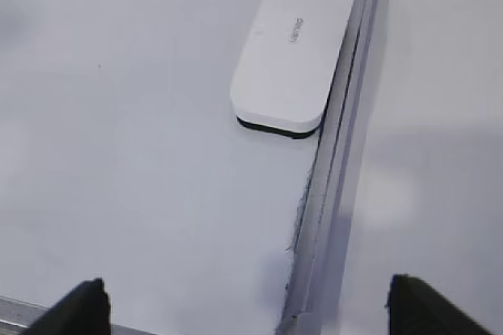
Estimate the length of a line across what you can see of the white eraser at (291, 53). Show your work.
True size: about 6.2 cm
Opposite edges: (246, 41), (336, 65)
Size in the image = sqrt((336 - 246)^2 + (65 - 41)^2) = 93 px
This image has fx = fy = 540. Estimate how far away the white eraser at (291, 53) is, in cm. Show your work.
Depth = focal length * true size / size in the image = 540 * 6.2 / 93 = 36.0 cm
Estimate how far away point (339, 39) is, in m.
0.363
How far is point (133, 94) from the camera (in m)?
0.379
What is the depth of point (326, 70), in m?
0.350
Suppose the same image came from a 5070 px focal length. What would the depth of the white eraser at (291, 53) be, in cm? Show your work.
Depth = focal length * true size / size in the image = 5070 * 6.2 / 93 = 338.0 cm
